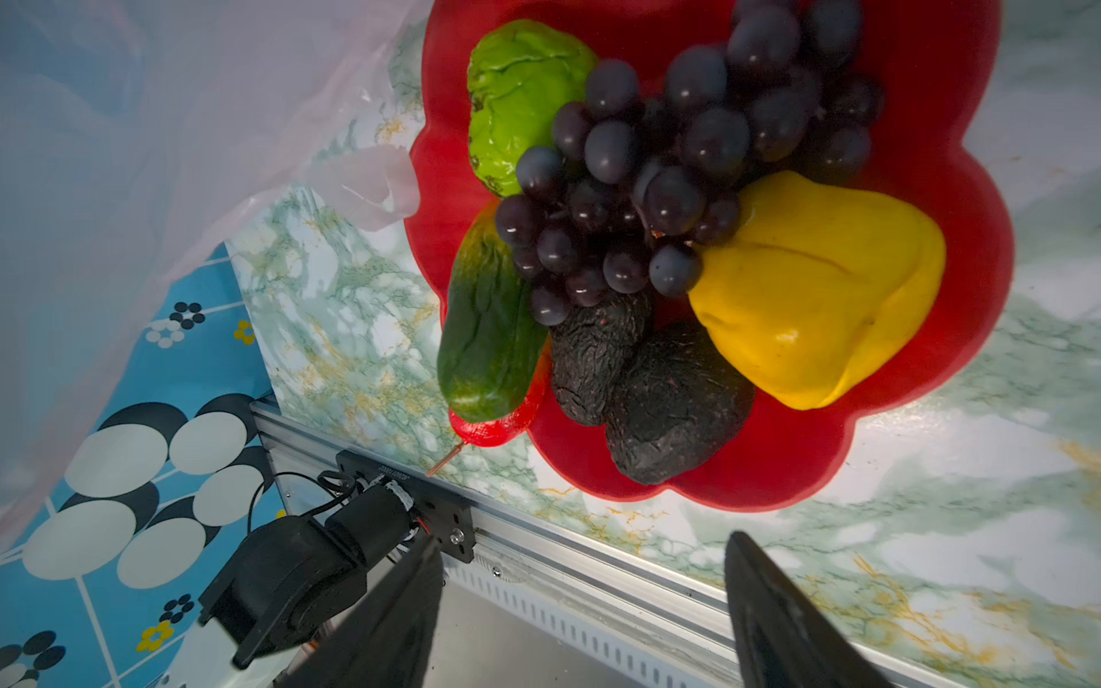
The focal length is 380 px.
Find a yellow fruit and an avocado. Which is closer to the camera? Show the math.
Yellow fruit: at (812, 297), depth ≈ 11.0 cm
Avocado: at (682, 397), depth ≈ 16.2 cm
Comparison: 11.0 < 16.2
Closer: yellow fruit
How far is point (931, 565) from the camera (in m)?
0.19
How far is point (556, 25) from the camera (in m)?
0.17
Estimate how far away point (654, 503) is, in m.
0.26
